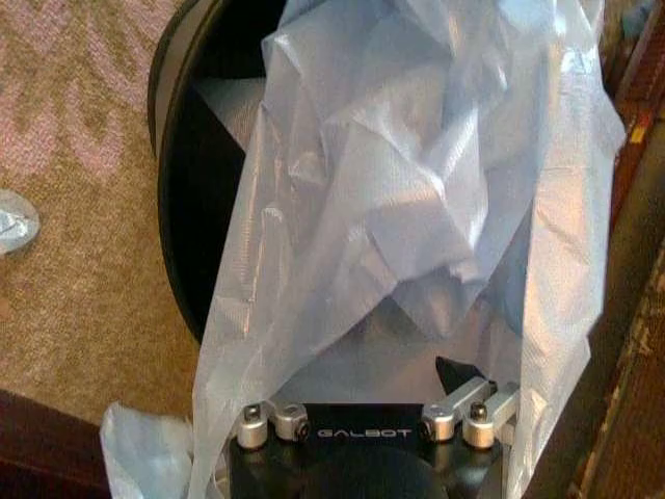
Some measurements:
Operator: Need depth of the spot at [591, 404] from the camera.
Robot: 21.8 inches
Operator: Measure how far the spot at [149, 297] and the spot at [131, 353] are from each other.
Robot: 2.1 inches
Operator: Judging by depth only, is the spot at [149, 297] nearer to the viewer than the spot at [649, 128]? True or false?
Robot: true
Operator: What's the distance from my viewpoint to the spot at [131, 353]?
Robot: 15.3 inches
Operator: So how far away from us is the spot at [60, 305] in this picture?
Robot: 13.6 inches
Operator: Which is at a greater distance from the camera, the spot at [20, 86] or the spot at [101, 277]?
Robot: the spot at [101, 277]
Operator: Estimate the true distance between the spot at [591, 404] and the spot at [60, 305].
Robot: 29.5 inches
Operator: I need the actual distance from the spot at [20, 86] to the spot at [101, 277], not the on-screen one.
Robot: 5.8 inches
